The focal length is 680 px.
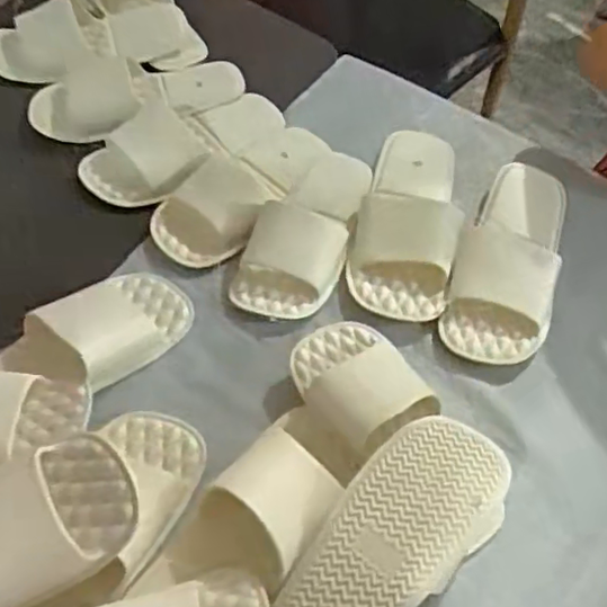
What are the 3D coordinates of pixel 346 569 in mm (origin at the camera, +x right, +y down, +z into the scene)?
(37, 199, 516)

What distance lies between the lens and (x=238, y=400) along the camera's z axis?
0.642 meters

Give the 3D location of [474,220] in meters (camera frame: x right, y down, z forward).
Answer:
(0.186, -0.090, 0.699)

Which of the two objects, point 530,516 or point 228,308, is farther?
point 228,308

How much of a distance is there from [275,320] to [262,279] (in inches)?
1.71

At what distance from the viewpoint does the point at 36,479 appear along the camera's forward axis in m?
0.519

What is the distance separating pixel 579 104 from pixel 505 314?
126.0 cm

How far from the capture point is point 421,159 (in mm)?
771

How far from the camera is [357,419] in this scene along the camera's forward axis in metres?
0.574

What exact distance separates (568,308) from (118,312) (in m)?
0.445

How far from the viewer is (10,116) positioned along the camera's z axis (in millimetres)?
805

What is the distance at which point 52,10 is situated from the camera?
837mm

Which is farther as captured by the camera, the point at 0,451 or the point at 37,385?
the point at 37,385

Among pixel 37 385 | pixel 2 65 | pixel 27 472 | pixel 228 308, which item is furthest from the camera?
pixel 2 65

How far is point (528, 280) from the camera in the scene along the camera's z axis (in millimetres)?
667

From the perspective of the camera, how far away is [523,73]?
1672 millimetres

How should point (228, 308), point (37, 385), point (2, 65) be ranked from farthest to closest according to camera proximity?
point (2, 65) > point (228, 308) > point (37, 385)

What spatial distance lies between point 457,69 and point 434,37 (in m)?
0.212

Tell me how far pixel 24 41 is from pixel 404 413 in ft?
2.066

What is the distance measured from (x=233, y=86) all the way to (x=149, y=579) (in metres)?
0.545

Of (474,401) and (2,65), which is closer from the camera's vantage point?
(474,401)

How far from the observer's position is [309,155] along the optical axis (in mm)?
777

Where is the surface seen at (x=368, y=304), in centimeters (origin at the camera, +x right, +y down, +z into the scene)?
(7.1, 0.0, 67.3)
